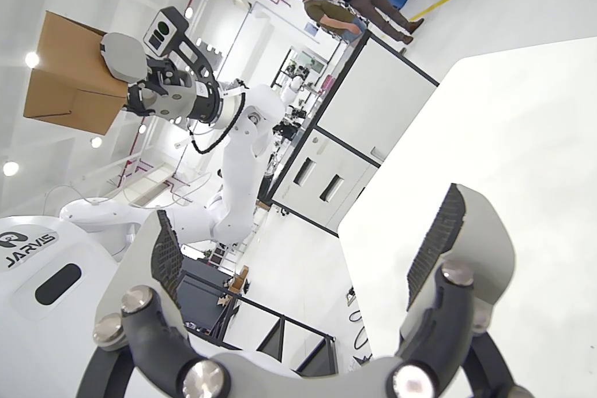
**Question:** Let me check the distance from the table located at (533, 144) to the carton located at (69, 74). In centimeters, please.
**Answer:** Roughly 57.7 cm in a straight line.

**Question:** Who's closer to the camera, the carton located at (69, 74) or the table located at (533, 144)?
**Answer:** Closer: the carton

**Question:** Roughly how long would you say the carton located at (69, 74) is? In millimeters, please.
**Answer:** close to 112 mm

